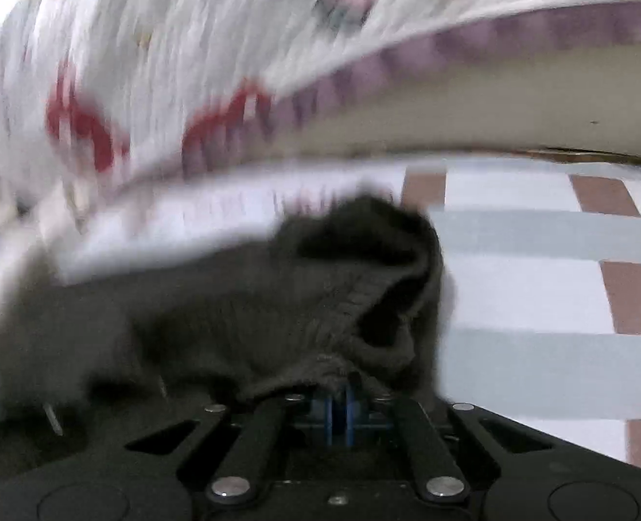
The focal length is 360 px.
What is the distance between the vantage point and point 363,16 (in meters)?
0.308

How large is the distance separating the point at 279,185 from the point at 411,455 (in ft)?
1.312

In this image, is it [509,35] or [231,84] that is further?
[231,84]

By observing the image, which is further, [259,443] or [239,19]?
[239,19]

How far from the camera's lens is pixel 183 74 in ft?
1.378

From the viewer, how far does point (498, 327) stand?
21.1cm

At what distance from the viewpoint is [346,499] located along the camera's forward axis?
1.96 inches

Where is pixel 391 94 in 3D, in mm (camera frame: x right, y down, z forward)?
(75, -185, 362)

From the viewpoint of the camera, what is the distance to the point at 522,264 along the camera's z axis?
0.240 meters

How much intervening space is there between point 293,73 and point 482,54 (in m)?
0.212

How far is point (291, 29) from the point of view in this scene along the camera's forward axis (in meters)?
0.343

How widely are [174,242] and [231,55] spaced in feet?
0.800

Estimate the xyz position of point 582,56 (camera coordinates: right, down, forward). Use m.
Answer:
(0.254, -0.215, 0.242)

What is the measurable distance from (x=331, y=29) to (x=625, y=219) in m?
0.346

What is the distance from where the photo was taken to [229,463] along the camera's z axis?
0.195 ft

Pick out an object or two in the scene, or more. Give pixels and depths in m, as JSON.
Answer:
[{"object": "checked mat", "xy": [549, 298], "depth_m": 0.212}]

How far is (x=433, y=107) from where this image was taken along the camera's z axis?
358 mm

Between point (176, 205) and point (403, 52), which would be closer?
point (403, 52)
